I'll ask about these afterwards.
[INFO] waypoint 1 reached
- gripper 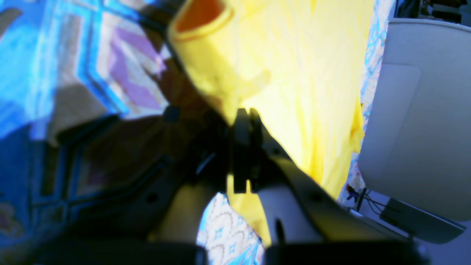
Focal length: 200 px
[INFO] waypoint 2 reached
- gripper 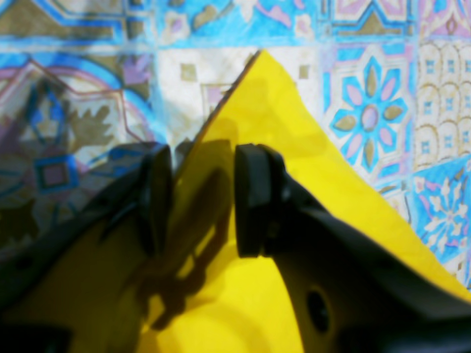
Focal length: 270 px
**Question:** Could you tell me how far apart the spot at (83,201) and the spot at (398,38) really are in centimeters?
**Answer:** 21.3 cm

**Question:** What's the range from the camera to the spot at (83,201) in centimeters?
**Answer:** 10.1 cm

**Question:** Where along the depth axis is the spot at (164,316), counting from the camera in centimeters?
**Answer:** 11.6 cm

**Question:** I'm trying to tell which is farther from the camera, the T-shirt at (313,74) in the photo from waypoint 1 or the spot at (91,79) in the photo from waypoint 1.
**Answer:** The T-shirt at (313,74) in the photo from waypoint 1

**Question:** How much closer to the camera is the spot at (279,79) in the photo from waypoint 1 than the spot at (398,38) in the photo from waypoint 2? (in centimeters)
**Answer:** 2.6 cm

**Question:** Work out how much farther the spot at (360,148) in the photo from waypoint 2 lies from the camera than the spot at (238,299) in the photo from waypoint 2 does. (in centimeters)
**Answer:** 4.8 cm

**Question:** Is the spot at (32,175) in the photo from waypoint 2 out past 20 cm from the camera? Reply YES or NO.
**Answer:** NO

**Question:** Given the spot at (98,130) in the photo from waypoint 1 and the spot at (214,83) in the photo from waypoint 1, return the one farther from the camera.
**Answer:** The spot at (214,83) in the photo from waypoint 1

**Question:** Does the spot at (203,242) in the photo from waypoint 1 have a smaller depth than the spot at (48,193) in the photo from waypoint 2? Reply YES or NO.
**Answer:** NO

